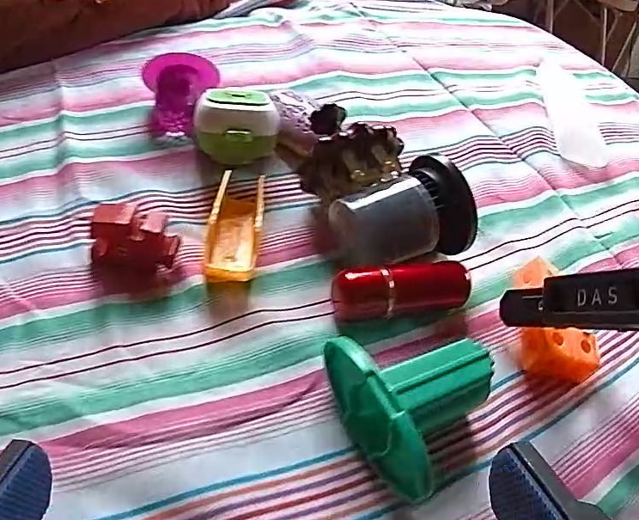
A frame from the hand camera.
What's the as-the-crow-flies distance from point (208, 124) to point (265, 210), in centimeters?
Roughly 6.1 cm in a straight line.
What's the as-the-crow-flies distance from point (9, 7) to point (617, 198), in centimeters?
Roughly 52.9 cm in a straight line.
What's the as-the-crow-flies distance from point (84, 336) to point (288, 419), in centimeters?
Roughly 10.1 cm in a straight line.
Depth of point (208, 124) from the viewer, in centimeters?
I'd say 29.6 cm.
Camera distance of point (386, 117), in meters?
Looks like 0.406 m.
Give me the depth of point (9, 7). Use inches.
13.6 in.
